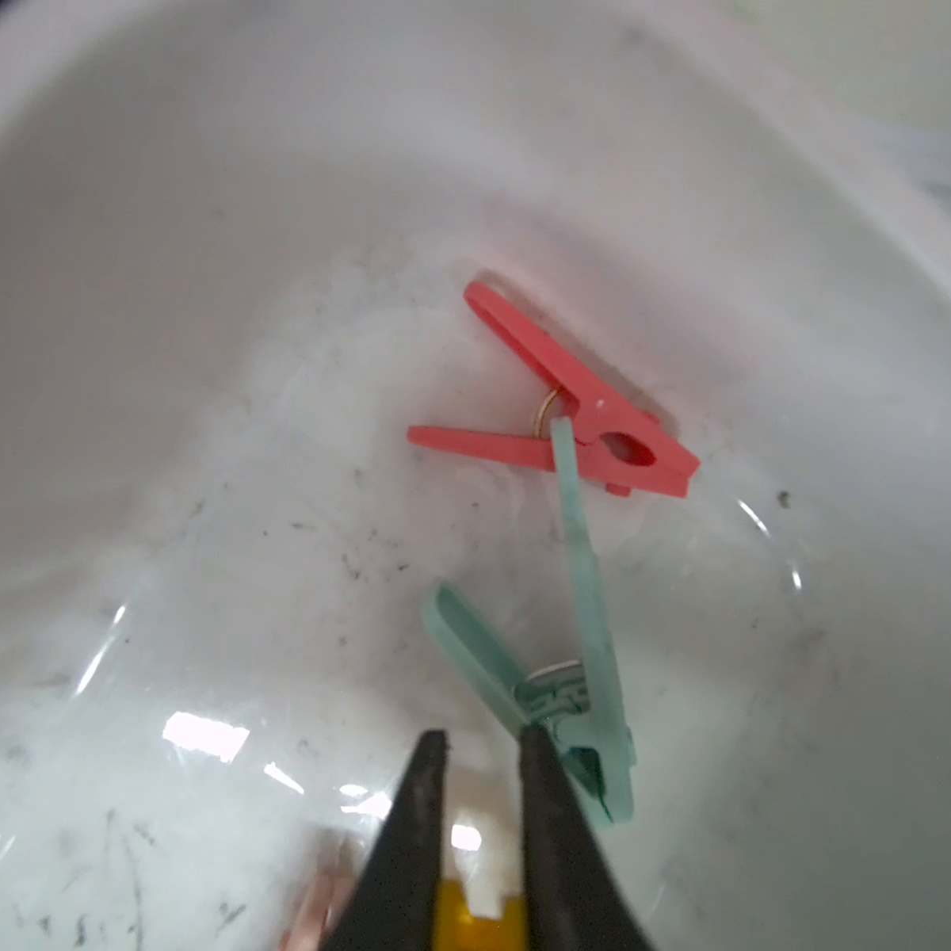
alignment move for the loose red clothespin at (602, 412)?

Right by 0.022 m; up by 0.049 m.

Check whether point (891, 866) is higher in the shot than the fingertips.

No.

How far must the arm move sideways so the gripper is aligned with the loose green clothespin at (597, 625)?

Right by 0.021 m.

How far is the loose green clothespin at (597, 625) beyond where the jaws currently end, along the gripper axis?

0.017 m.

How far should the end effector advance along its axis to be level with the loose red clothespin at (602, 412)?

0.035 m.

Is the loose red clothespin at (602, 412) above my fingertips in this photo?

Yes.

